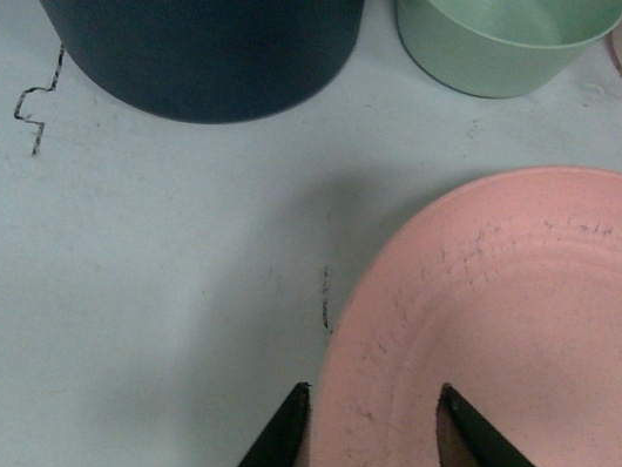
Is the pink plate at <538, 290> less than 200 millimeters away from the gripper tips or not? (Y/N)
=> Y
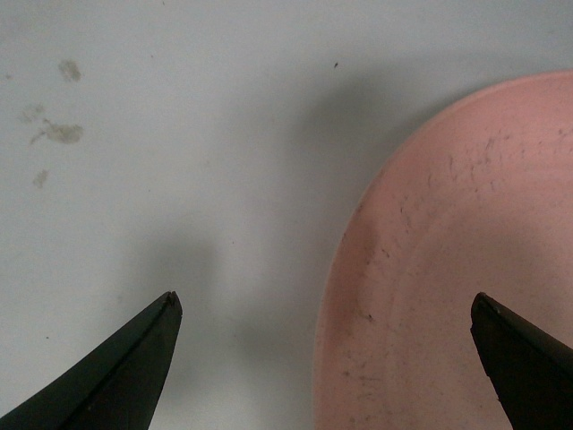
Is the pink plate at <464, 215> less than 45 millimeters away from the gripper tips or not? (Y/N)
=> N
